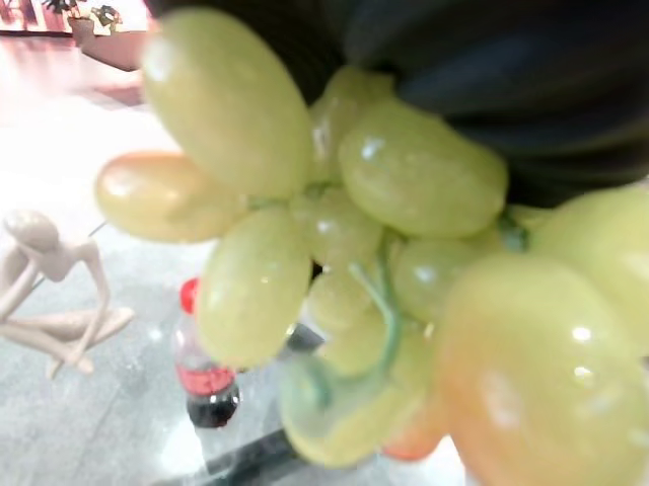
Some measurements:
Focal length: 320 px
Question: i need the depth for the point at x=270, y=175
I need it in millimetres. Answer in JSON.
Answer: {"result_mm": 72}

Question: Range to the point at x=481, y=200? I need it in millimetres. Answer in JSON.
Answer: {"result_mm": 62}

Question: Could you estimate how far the point at x=534, y=245 is from the camera? I need it in millimetres. Answer in JSON.
Answer: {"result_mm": 63}

Question: I want to know how far the point at x=282, y=237 is from the camera. I need it in millimetres. Answer in JSON.
Answer: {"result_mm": 80}

Question: Does the gap between the lens and the point at x=364, y=234 exceed 41 mm? Answer in JSON.
Answer: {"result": true}

Question: Say the depth of the point at x=366, y=296. I need it in millimetres. Answer in JSON.
Answer: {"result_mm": 86}

Question: What's the depth of the point at x=214, y=129 in this frame? I need it in millimetres. Answer in JSON.
Answer: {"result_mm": 63}

